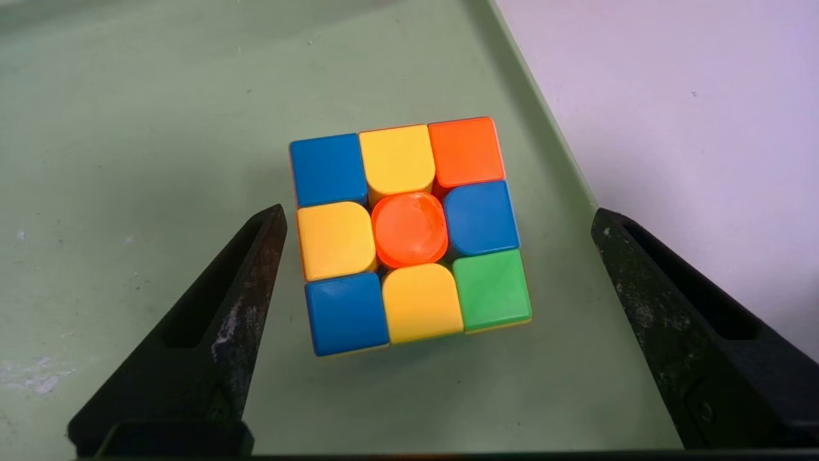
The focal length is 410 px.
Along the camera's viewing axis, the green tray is 0.16 metres out.
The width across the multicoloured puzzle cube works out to 0.06 metres.
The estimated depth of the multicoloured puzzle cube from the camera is 0.10 metres.
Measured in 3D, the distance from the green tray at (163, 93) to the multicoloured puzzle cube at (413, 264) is 0.13 metres.
